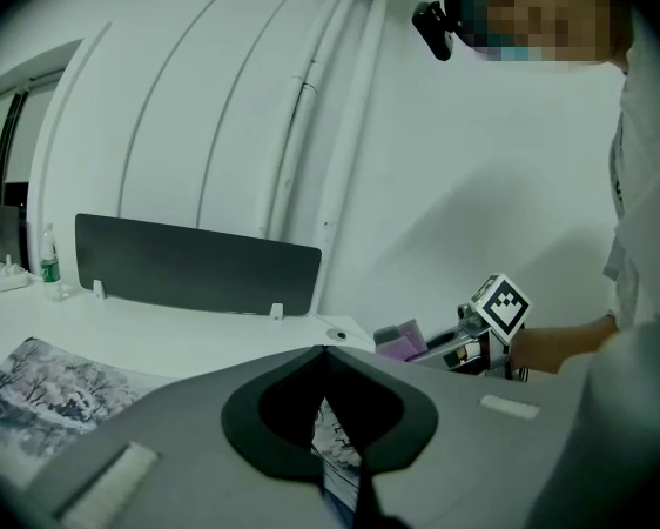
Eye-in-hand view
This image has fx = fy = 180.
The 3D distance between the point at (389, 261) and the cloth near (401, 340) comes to 421 mm.
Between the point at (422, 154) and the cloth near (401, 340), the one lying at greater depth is the point at (422, 154).
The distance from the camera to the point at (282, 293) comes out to 548 mm.
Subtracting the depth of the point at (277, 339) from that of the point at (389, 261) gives 170 mm.
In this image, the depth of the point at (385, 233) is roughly 620 mm.
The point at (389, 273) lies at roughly 634 mm from the camera.
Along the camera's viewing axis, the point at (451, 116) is 433 mm out.
